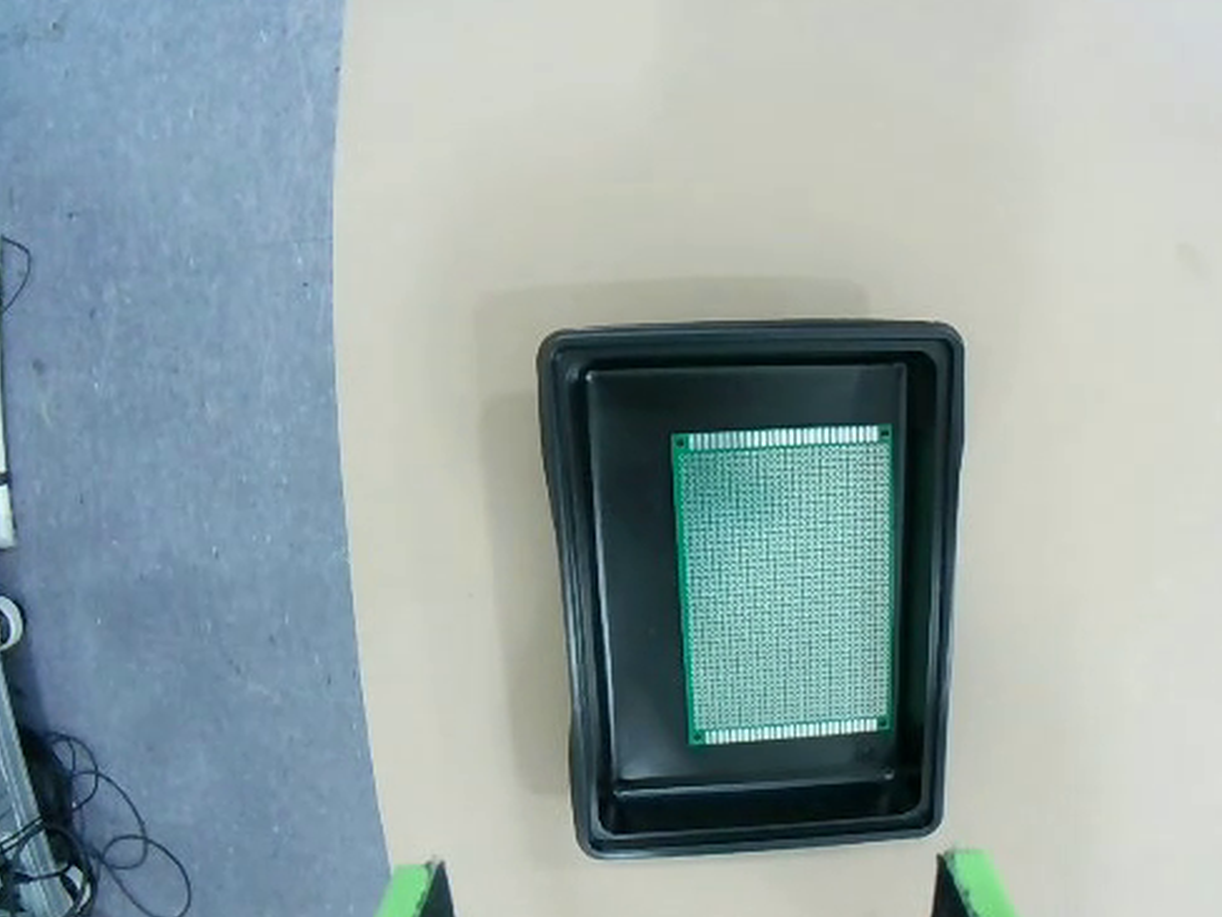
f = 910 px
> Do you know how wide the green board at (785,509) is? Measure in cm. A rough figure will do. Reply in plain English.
To grasp the green board at (785,509), the gripper must open about 8 cm.
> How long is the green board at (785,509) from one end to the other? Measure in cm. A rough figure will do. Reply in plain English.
Measured end to end, the green board at (785,509) is approximately 12 cm.
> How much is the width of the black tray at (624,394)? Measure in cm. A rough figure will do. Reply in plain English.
To fit around the black tray at (624,394), the fingers should spread 13 cm.
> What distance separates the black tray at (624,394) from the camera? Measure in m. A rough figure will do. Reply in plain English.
The estimated depth of the black tray at (624,394) from the camera is 0.31 m.
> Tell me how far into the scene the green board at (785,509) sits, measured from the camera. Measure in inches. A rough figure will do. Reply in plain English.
From the viewpoint of this photo, the green board at (785,509) is 13 in away.
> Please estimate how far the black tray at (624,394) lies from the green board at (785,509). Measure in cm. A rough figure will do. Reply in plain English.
The black tray at (624,394) and the green board at (785,509) sit about 7 cm from each other.
